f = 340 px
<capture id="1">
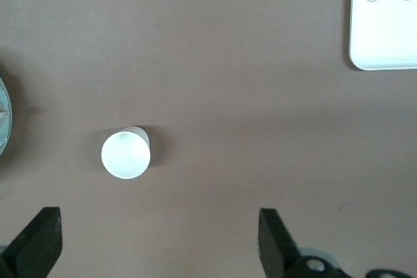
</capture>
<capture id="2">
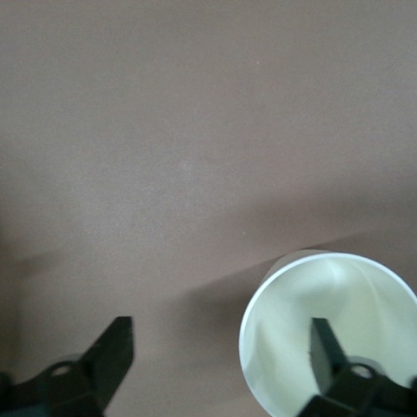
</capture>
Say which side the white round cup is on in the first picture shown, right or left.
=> left
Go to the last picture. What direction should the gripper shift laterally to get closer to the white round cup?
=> right
